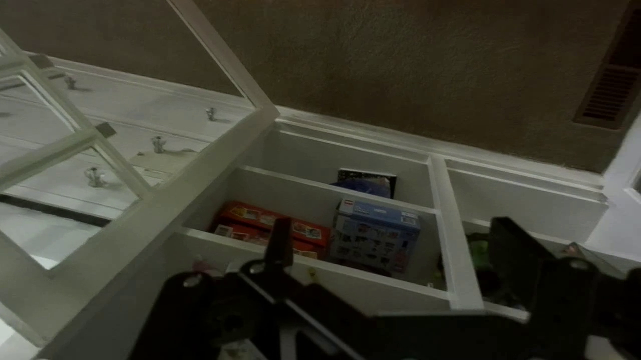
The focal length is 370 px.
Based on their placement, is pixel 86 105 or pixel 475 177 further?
pixel 475 177

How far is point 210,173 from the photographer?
74.9 centimetres

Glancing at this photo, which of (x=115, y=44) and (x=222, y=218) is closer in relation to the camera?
(x=222, y=218)

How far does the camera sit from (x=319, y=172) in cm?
124.0

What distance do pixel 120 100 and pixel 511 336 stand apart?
1227mm

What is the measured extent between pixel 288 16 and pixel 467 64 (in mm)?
563

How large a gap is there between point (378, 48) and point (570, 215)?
2.615 ft

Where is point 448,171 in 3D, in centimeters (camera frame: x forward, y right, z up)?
(114.5, 39.0, 3.5)

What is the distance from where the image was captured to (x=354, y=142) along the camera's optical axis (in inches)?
46.89

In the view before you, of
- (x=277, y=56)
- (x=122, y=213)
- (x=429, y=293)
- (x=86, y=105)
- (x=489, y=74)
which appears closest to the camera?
(x=122, y=213)

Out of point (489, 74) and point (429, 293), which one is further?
point (489, 74)

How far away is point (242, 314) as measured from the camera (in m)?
0.11

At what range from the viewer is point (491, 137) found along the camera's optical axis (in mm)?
1191

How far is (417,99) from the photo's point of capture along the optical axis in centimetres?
117.8

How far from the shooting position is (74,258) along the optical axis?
463 mm

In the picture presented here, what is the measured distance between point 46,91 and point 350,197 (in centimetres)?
62.3

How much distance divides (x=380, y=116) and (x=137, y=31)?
0.87 meters

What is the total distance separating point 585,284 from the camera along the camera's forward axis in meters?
0.11

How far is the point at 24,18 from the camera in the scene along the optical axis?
1307 mm

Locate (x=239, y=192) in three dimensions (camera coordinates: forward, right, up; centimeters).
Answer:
(95.9, -21.8, -2.7)

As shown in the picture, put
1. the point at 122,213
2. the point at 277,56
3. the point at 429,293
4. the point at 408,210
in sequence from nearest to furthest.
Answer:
the point at 122,213 < the point at 429,293 < the point at 408,210 < the point at 277,56

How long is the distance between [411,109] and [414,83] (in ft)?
0.28

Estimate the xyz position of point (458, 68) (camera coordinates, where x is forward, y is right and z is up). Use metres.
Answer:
(1.115, 0.411, 0.347)
